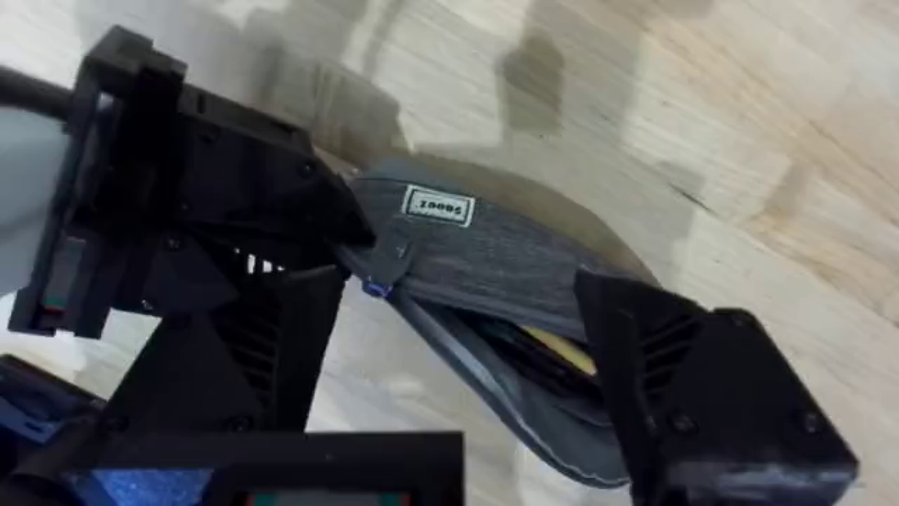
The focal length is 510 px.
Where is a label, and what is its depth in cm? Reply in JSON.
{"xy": [441, 205], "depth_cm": 27.0}
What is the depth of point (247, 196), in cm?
19.5
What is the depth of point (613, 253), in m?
0.313
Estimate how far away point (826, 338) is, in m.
0.318
